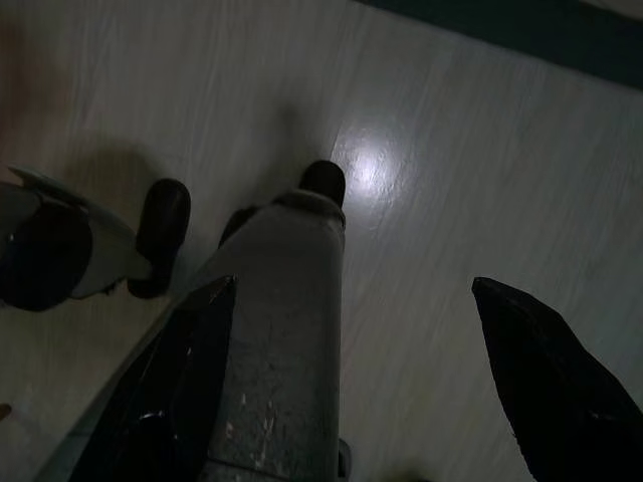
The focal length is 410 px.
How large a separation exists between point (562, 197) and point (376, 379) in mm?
399

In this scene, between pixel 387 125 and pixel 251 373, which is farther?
pixel 387 125

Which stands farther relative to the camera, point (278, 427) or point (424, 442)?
point (424, 442)

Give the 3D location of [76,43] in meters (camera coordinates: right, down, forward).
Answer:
(-0.345, -0.272, 0.572)

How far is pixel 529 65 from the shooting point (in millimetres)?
569

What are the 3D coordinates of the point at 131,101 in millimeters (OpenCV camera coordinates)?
(-275, -194, 586)

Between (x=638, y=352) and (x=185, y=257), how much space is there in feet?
2.367

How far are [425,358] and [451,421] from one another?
120mm

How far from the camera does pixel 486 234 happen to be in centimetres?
61.1

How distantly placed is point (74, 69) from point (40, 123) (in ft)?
0.311

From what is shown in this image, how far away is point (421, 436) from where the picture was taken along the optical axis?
2.203 ft

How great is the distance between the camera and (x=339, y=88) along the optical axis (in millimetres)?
575

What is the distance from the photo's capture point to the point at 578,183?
0.596 metres

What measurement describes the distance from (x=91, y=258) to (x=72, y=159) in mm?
301

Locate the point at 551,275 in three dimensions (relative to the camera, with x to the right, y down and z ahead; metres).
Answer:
(0.353, 0.061, 0.620)

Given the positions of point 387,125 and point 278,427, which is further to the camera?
point 387,125

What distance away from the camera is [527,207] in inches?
23.72

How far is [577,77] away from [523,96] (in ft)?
0.260

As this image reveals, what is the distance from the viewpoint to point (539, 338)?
8.1 centimetres

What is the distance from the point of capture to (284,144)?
23.25 inches

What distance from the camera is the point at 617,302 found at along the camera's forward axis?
0.623 m
